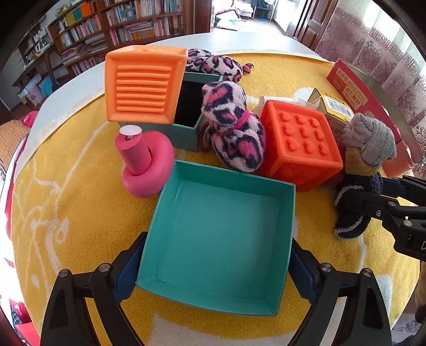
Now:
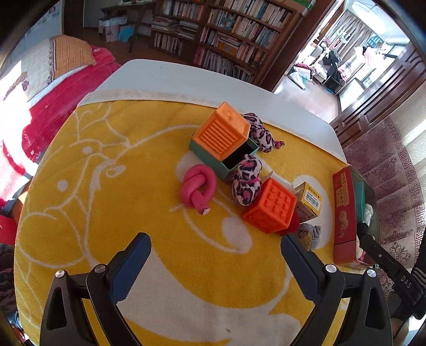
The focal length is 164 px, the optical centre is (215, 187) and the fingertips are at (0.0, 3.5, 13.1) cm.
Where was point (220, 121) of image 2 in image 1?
[128, 60]
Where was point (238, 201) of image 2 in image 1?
[239, 168]
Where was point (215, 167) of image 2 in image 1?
[169, 136]
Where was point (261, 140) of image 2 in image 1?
[220, 69]
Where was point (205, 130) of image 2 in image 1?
[115, 92]
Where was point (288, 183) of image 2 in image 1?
[295, 100]
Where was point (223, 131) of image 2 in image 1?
[143, 72]
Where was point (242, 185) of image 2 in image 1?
[230, 137]
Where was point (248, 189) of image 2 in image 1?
[244, 139]
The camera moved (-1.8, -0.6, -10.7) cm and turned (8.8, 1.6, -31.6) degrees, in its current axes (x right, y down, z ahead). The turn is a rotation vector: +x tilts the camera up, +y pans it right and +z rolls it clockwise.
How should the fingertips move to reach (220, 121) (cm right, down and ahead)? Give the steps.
Same point in image 1: (128, 60)
Lens distortion: too large to triangulate
Depth ≈ 18.6 cm
Right of the camera ≈ 0.6 cm
Down from the camera ≈ -7.9 cm
Offset = (right, down, depth) − fingertips = (0.6, -7.9, 18.6) − (0.0, 3.5, 13.1) = (0.6, -11.4, 5.5) cm
Between the fingers? no
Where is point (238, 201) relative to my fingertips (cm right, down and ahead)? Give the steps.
Same point in image 1: (239, 168)
Lens distortion: small
Without the rotation = (239, 168) rotated by (-8.8, -1.6, 31.6) degrees = (234, 206)
Shift in y = 206 − 201 = 5 px, too small to triangulate
Depth ≈ 20.7 cm
Right of the camera = (x − centre x) × depth ÷ focal length = (238 − 215) × 20.7 ÷ 164 = 2.9 cm
Down from the camera = (y − centre y) × depth ÷ focal length = (201 − 187) × 20.7 ÷ 164 = 1.8 cm
Offset = (right, down, depth) − fingertips = (2.9, 1.8, 20.7) − (0.0, 3.5, 13.1) = (2.9, -1.7, 7.6) cm
Between the fingers? no
